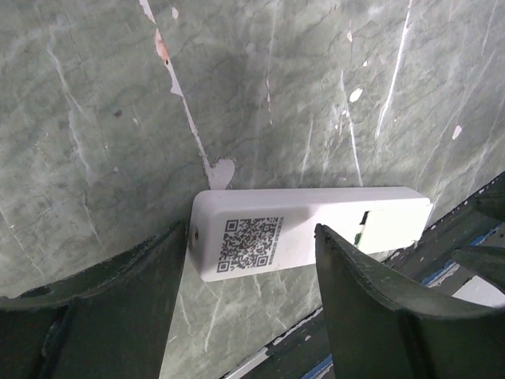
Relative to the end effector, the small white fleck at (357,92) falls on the right.
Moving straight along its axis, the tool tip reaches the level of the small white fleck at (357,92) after 6.7 centimetres.
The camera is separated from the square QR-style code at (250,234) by 14.5 centimetres.
